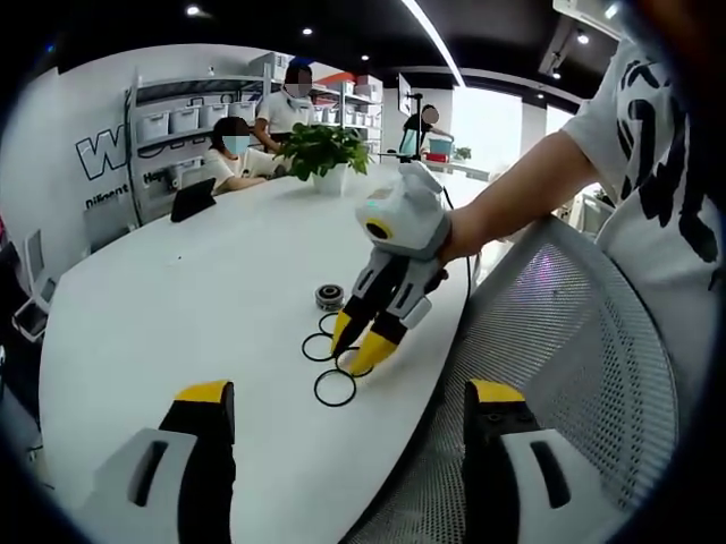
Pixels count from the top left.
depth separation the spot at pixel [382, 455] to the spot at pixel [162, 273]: 238 millimeters
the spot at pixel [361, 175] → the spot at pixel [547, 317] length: 1342 millimeters
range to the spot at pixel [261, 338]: 286 millimeters
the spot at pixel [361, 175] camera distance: 1353 millimeters
